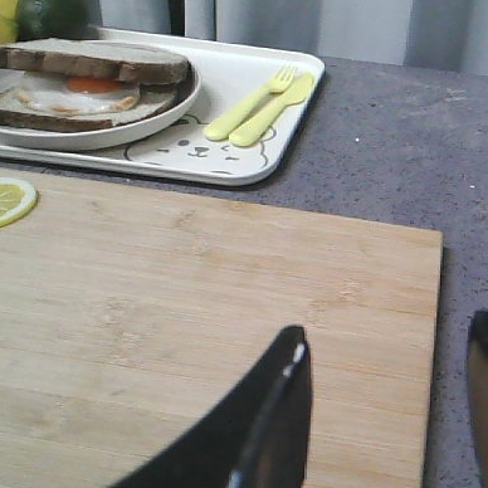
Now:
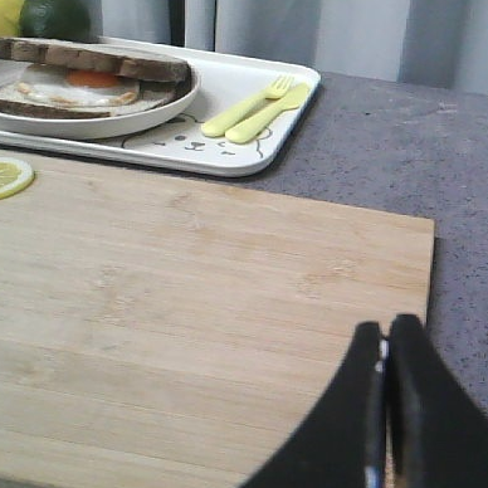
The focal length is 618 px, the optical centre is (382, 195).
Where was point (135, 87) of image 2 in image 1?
[135, 91]
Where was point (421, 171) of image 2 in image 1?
[429, 171]
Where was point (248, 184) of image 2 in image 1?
[253, 193]
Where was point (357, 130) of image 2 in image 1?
[363, 125]
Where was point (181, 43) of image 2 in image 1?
[182, 31]
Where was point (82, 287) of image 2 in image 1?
[89, 324]
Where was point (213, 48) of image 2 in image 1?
[214, 36]
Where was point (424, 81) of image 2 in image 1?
[431, 63]
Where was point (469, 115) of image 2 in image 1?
[478, 102]
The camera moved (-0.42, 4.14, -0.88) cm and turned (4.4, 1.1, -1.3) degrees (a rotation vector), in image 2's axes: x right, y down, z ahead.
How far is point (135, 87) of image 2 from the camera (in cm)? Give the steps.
Match in image 1: (135, 91)
Lens distortion: small
Corrected for the turn = (135, 91) rotated by (-4.4, -1.1, 1.3) degrees = (126, 133)
Shift in y = 133 - 87 = 46 px
Pixels from centre = 133 - 195 = -62 px
Depth = (focal length * move down - pixels from centre * move ahead) / shift = (618 * 4.14 - (-62) * (-0.88)) / 46 = (2558.52 - 54.56) / 46 = 2503.96 / 46 = 54.4 cm
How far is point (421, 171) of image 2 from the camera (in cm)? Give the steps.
Match in image 1: (429, 171)
Lens distortion: small
Corrected for the turn = (429, 171) rotated by (-4.4, -1.1, 1.3) degrees = (417, 219)
Shift in y = 219 - 171 = 48 px
Pixels from centre = 219 - 195 = 24 px
Depth = (focal length * move down - pixels from centre * move ahead) / shift = (618 * 4.14 - 24 * (-0.88)) / 48 = (2558.52 - (-21.12)) / 48 = 2579.64 / 48 = 53.7 cm
